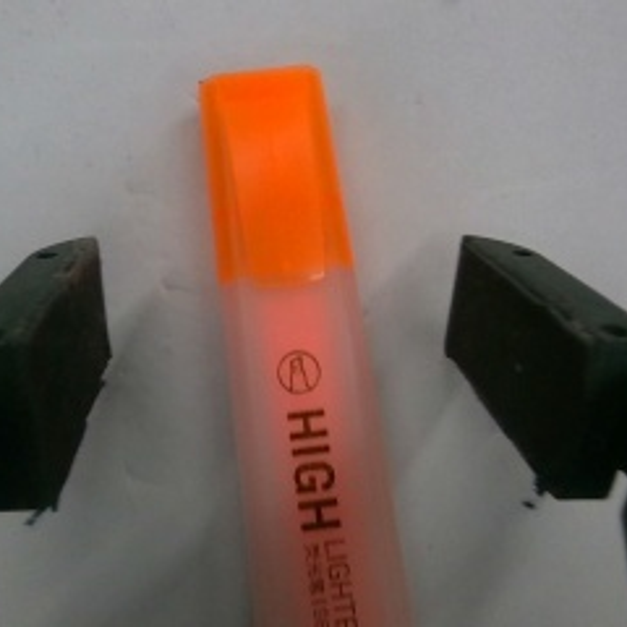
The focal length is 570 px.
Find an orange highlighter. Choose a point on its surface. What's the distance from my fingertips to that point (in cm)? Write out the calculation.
Where the fingertips would meet: at (273, 289), depth ≈ 10.8 cm
Orange highlighter: at (314, 482), depth ≈ 8.9 cm
Forward = object depth - fingertip depth = 8.9 - 10.8 = -1.9 cm
Right of the fingertips ≈ 0.6 cm
Down from the fingertips ≈ 3.1 cm
Straight-line distance = √(forward² + right² + down²) = √((-1.9)² + 0.6² + 3.1²) = 3.7 cm
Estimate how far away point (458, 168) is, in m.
0.113
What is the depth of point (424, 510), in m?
0.101
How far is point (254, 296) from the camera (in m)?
0.095
